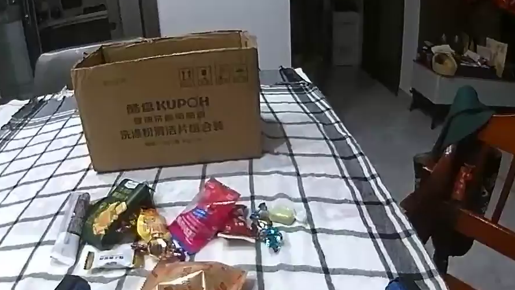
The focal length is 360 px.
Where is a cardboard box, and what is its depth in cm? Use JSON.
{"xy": [163, 101], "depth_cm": 42.4}
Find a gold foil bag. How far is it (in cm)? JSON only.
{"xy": [182, 289], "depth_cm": 25.8}
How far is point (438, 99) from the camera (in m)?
2.083
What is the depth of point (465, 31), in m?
2.140
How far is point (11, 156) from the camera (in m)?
0.553
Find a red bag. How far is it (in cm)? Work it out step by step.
Pixel: (211, 208)
Edge pixels: (190, 204), (219, 228)
Apparent span = √((219 - 190)² + (228 - 204)²) = 38 px
Actual span ≈ 3.7 cm
Distance from the camera = focal length × actual span / apparent span = 360 × 3.7 / 38 = 35.1 cm
